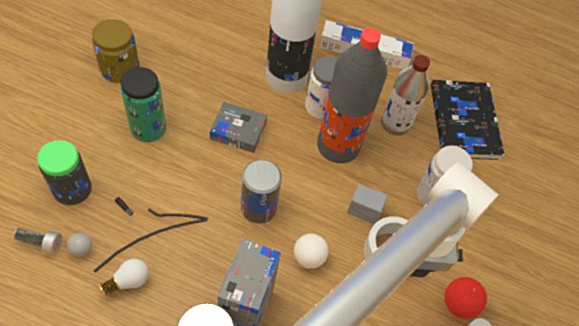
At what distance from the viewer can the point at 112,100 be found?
1211mm

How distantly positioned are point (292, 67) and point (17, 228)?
0.568 m

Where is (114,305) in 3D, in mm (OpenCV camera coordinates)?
(-286, 234, 1000)

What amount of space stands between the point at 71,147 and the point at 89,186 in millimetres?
98

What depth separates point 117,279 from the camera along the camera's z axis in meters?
0.985

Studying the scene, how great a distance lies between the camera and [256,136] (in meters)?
1.165

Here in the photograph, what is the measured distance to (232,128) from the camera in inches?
46.01

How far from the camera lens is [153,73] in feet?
3.510

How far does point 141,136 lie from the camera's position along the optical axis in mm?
1145

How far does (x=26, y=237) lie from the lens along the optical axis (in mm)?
1021

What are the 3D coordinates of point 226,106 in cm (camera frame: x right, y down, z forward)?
(-12.2, -11.0, 119.4)

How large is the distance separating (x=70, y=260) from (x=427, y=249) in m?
0.666

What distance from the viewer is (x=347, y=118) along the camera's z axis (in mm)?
1058

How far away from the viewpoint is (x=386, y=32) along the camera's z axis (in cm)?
137.8

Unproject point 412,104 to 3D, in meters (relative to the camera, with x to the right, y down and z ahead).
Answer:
(0.232, -0.111, 1.141)
